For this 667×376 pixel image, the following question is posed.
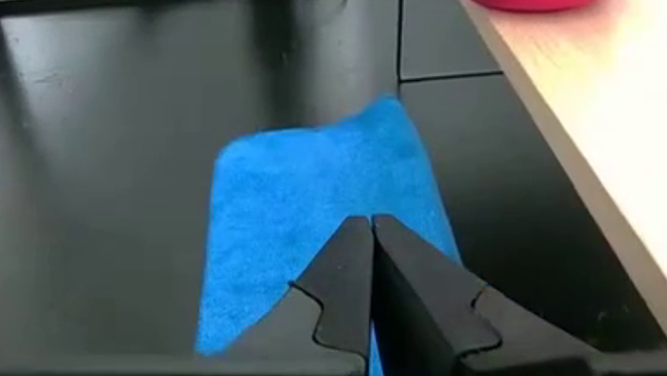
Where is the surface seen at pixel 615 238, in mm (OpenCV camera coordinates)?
(68, 12, 140)

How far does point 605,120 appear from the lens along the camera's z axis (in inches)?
6.47

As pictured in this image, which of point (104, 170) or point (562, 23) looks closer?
point (562, 23)

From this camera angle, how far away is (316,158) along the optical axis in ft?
1.268

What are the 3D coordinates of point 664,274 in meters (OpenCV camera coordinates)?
(0.069, 0.018, 0.122)

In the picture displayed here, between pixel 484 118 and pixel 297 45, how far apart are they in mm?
200

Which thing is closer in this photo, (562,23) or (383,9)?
(562,23)

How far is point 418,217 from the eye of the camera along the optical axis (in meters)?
0.333

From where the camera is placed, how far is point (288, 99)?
456 mm

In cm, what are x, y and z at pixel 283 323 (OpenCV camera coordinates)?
(-0.6, 1.5, 6.5)

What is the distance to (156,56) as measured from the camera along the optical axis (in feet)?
1.741

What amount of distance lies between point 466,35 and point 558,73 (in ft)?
1.171

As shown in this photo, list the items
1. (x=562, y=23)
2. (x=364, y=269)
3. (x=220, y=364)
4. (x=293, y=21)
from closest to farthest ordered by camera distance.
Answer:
(x=220, y=364) → (x=364, y=269) → (x=562, y=23) → (x=293, y=21)

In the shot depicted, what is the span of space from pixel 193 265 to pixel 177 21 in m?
0.355

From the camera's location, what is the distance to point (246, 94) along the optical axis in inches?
18.40

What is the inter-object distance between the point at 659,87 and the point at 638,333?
5.98 inches

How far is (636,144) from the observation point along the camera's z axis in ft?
0.509

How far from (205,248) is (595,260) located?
0.721 feet

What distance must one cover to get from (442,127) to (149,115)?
233 millimetres

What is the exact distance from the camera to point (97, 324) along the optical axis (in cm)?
30.0

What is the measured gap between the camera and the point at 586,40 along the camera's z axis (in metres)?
0.202

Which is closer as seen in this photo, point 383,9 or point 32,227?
point 32,227

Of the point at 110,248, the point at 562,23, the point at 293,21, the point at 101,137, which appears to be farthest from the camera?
the point at 293,21
